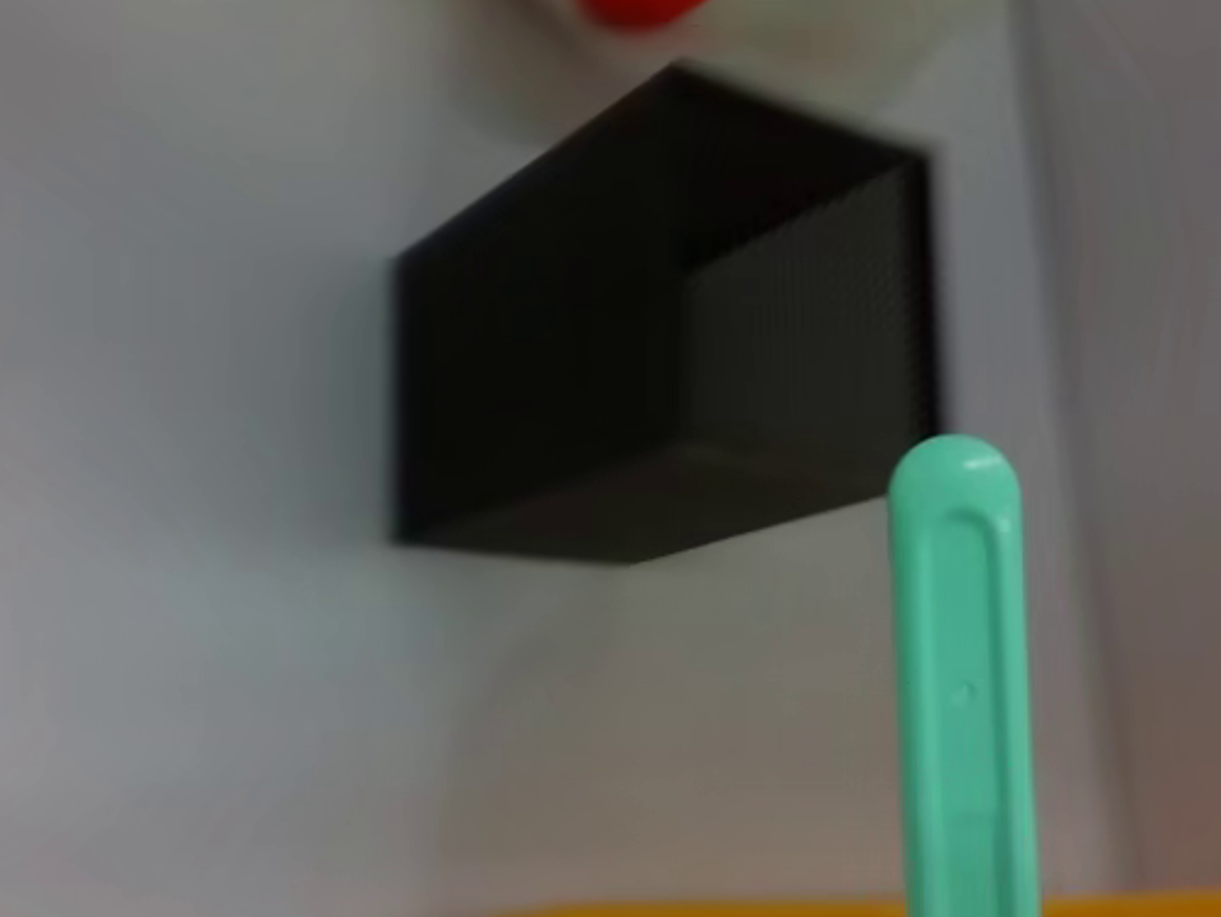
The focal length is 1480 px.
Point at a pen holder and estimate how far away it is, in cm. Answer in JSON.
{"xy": [668, 334], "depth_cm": 26.7}
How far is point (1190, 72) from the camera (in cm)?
47.3
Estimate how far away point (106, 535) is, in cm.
30.6
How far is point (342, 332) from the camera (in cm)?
34.5
